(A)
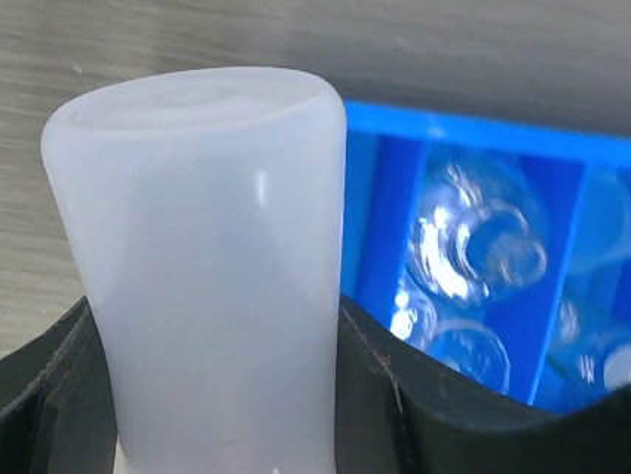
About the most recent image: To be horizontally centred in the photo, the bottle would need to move left.
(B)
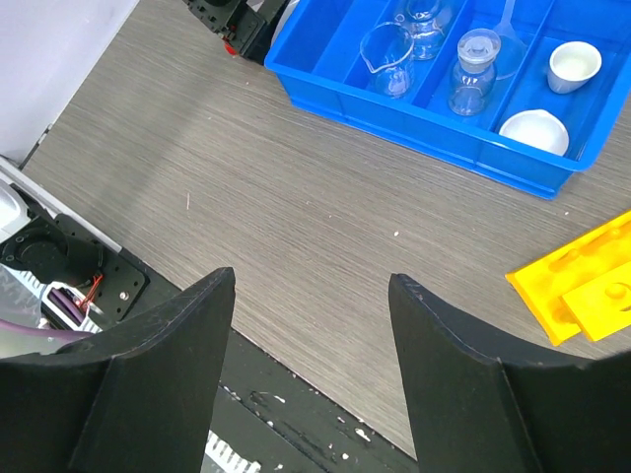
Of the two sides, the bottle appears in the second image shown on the right.
